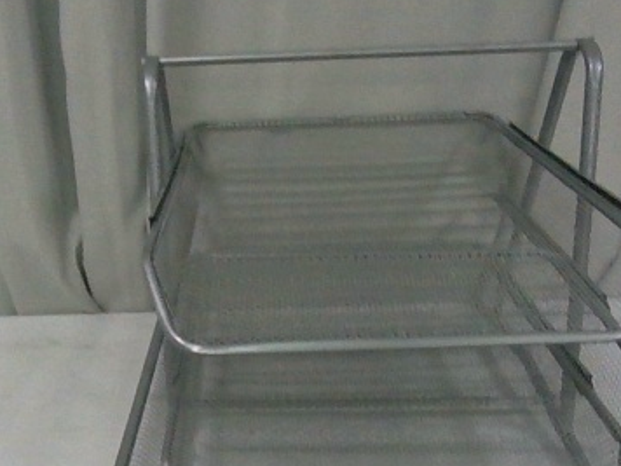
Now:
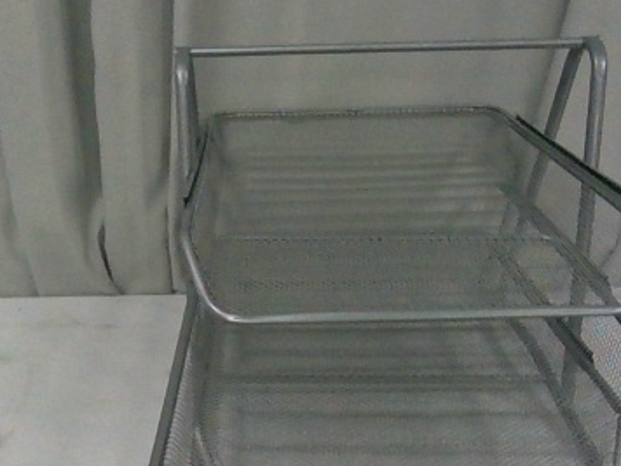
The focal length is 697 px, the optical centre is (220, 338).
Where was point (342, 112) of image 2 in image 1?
[327, 122]
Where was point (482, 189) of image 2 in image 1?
[475, 200]
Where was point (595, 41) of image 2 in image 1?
[590, 43]
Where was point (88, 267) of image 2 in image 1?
[66, 285]
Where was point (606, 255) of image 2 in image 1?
[604, 270]
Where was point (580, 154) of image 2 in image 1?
[575, 163]
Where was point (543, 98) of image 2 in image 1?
[537, 104]
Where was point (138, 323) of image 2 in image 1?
[118, 344]
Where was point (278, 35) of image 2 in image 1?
[257, 42]
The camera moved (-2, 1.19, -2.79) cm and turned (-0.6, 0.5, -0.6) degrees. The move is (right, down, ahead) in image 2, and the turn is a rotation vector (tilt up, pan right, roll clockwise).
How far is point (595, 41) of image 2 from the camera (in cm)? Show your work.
In image 1: (590, 43)
Lens distortion: small
Without the rotation = (590, 43) rotated by (0.6, -0.5, 0.6) degrees = (587, 40)
Parallax in x = 587 − 595 = -8 px, too small to triangulate
Depth ≈ 44.4 cm
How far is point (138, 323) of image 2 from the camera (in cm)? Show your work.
In image 1: (118, 344)
Lens distortion: small
Without the rotation = (118, 344) rotated by (0.6, -0.5, 0.6) degrees = (112, 336)
Parallax in x = 112 − 138 = -26 px
Pixels from centre = 112 − 220 = -108 px
Depth = (focal length × move right − pixels from centre × move ahead) ÷ parallax = (697 × (-2) − (-108) × (-2.79)) ÷ (-26) = (-1394 − 301.32) ÷ (-26) = -1695.32 ÷ (-26) = 65.2 cm
